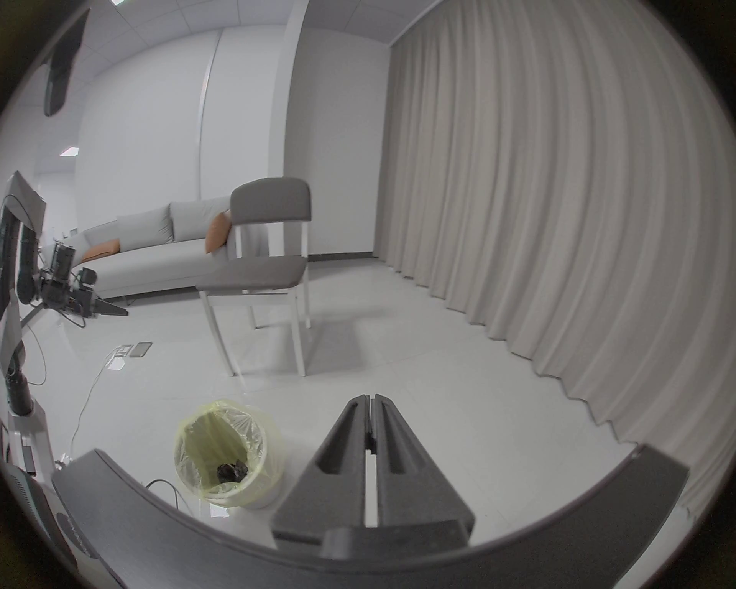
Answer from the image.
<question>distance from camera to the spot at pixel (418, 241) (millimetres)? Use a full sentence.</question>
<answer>In camera coordinates, the spot at pixel (418, 241) has a depth of 1763 mm.</answer>
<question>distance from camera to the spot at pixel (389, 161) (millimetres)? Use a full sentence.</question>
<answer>In camera coordinates, the spot at pixel (389, 161) has a depth of 1959 mm.</answer>
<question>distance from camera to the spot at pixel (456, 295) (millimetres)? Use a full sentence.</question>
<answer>In camera coordinates, the spot at pixel (456, 295) has a depth of 1380 mm.</answer>
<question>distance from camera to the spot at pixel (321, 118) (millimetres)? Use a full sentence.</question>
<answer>In camera coordinates, the spot at pixel (321, 118) has a depth of 1660 mm.</answer>
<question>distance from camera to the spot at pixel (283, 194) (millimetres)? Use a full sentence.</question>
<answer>In camera coordinates, the spot at pixel (283, 194) has a depth of 801 mm.</answer>
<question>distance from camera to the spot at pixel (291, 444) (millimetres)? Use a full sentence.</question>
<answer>In camera coordinates, the spot at pixel (291, 444) has a depth of 528 mm.</answer>
